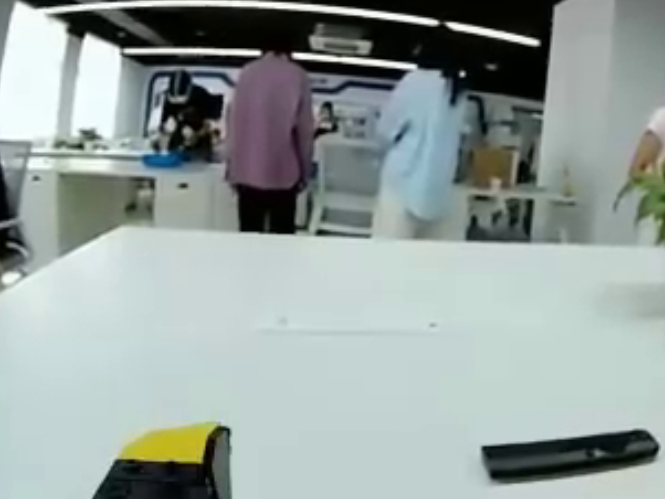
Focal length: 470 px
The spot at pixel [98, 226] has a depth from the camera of 105.5 inches.
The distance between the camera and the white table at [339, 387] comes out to 18.2 inches.
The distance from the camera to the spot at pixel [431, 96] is 70.6 inches.
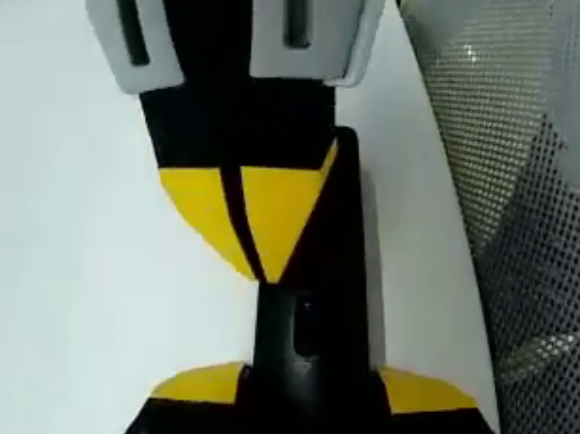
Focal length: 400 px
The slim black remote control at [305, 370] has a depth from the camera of 4.4 inches.
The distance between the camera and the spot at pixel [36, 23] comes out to 11.0 inches.
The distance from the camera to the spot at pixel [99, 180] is 7.3 inches.
